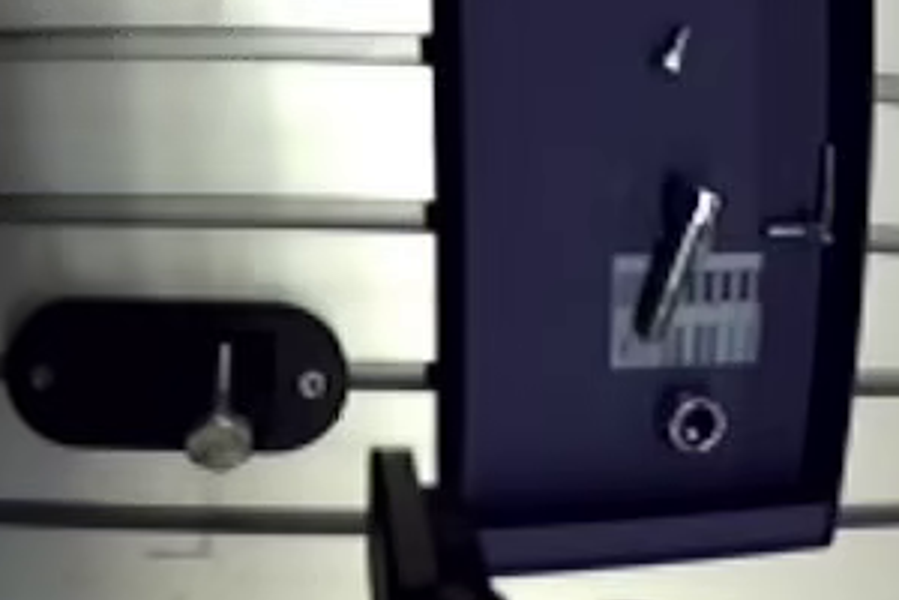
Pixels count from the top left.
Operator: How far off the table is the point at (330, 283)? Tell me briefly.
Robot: Its height is 0.0 cm.
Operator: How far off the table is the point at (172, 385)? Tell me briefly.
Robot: It's 1.8 cm up.
